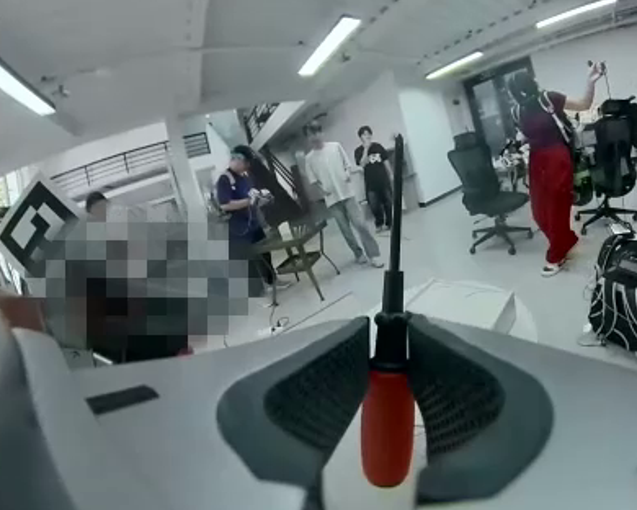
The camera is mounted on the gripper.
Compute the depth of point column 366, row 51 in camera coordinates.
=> about 2.52m
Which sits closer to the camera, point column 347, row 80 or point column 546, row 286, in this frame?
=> point column 546, row 286
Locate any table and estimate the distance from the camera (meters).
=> column 485, row 304, 0.47m
